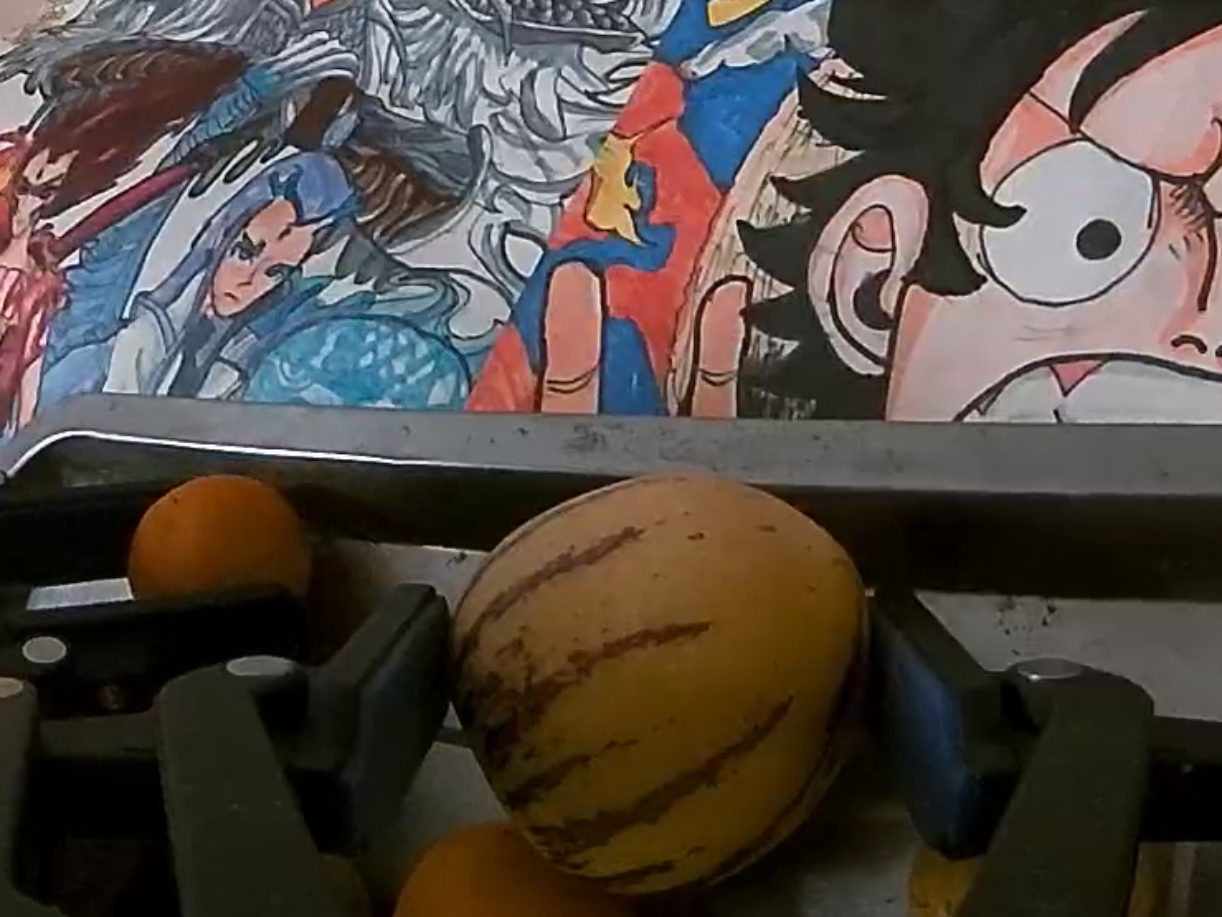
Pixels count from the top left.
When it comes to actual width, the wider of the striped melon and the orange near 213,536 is the striped melon.
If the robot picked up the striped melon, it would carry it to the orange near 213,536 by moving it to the left in the frame.
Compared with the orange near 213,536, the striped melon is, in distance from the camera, closer.
